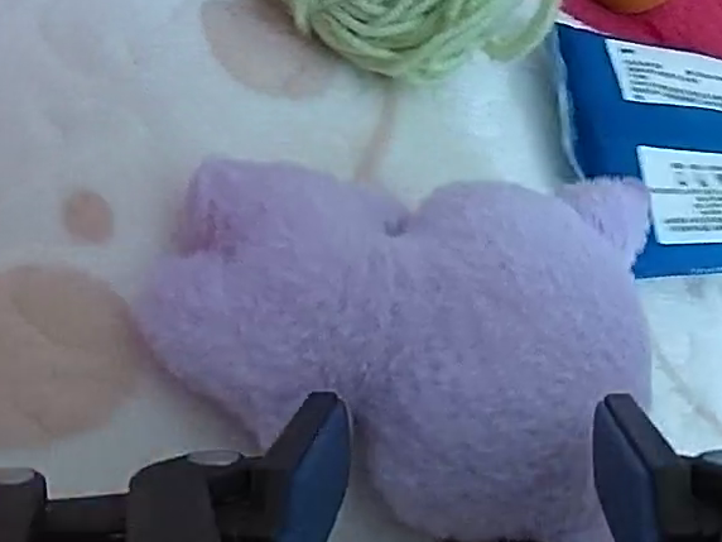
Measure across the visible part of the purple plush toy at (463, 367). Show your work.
Physical span ≈ 9.3 cm
Edges: (152, 351), (650, 377)
Span in pixels = √((650 − 152)² + (377 − 351)²) = 499 px
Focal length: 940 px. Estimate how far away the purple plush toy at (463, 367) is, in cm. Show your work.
Distance = focal length × physical span ÷ span in pixels = 940 × 9.3 ÷ 499 = 17.5 cm
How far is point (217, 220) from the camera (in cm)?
17.5
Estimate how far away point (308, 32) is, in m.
0.228
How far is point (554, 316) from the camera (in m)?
0.164
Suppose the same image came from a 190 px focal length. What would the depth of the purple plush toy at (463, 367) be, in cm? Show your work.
Distance = focal length × physical span ÷ span in pixels = 190 × 9.3 ÷ 499 = 3.5 cm
